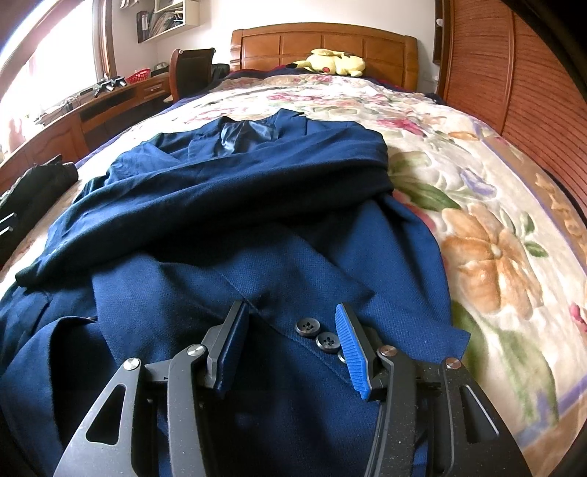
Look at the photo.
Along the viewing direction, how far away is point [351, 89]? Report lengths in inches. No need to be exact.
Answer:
Approximately 37 in
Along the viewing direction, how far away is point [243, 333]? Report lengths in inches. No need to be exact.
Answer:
Approximately 4 in
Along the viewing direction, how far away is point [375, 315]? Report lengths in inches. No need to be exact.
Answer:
Approximately 4 in
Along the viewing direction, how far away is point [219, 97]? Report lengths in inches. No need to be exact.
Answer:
Approximately 32 in
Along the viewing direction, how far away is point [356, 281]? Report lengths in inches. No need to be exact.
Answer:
Approximately 5 in
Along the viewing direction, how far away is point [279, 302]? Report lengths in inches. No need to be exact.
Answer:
Approximately 5 in
